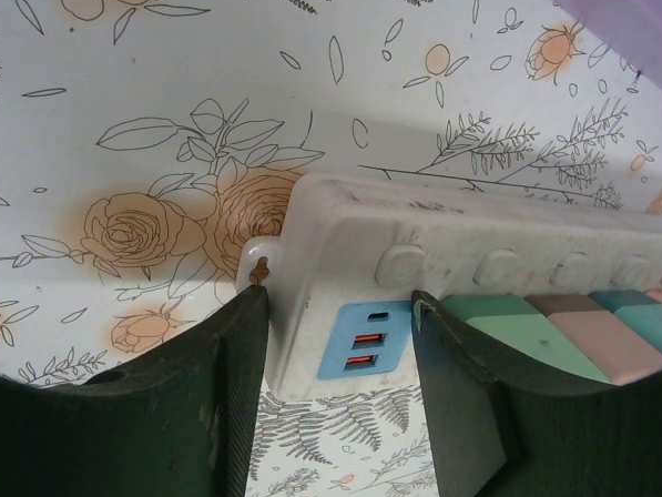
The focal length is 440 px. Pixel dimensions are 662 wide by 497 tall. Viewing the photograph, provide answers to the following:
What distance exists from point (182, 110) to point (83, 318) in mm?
76

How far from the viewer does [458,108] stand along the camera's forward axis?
0.150 meters

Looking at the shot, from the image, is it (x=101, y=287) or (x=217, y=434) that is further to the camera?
(x=101, y=287)

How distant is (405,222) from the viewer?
0.128 meters

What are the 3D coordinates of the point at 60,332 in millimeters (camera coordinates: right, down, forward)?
(-87, 27, 140)

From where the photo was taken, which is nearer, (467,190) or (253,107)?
(253,107)

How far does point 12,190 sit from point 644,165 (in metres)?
0.256

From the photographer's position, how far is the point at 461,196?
16.0cm

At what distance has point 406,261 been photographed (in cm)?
13.4

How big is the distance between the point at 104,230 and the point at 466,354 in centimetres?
10.6

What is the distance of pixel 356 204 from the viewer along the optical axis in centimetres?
12.3

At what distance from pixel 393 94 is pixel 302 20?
0.123ft

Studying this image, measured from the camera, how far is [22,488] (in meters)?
0.042

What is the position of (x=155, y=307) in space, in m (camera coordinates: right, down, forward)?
(-0.060, 0.020, 0.148)

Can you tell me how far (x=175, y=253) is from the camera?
140mm

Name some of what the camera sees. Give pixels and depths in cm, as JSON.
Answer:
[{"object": "white strip", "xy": [350, 225], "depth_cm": 12.1}]

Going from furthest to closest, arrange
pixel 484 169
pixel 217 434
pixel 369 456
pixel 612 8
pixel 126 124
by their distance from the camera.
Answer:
pixel 369 456, pixel 484 169, pixel 612 8, pixel 126 124, pixel 217 434

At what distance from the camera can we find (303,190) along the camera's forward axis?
134 millimetres
